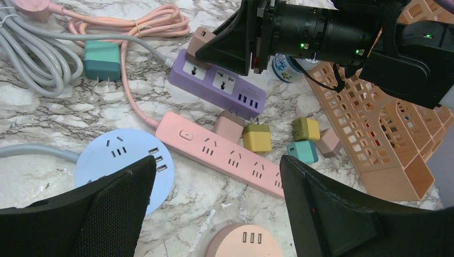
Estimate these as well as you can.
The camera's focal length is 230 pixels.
The side offset from the fingertips to the plug at (229,125) works out to 9 millimetres to the right.
In the photo, the pink power strip at (188,139) is found to the left of the gripper.
The arm's lateral step to align the jaws with the purple power strip at (214,84) is 13 millimetres to the left.
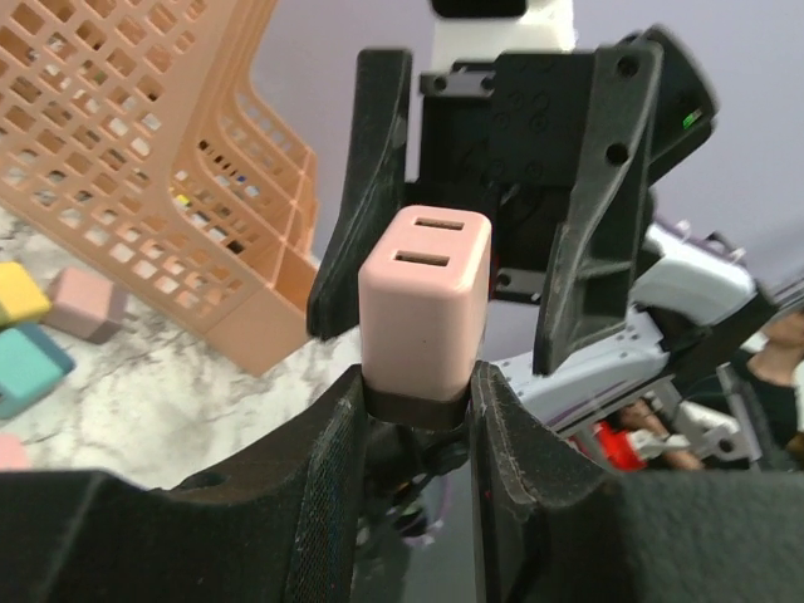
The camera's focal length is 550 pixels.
The side offset from the fingertips to the plug at (16,364) works out to 243 millimetres to the left.
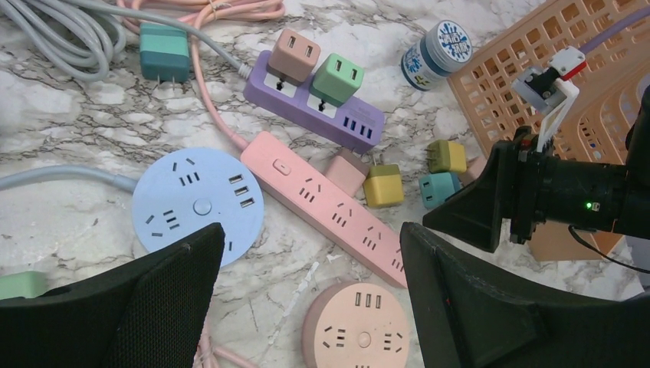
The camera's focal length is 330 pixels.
The side offset from the fingertips to the purple power strip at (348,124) works out to 32 millimetres to the right.
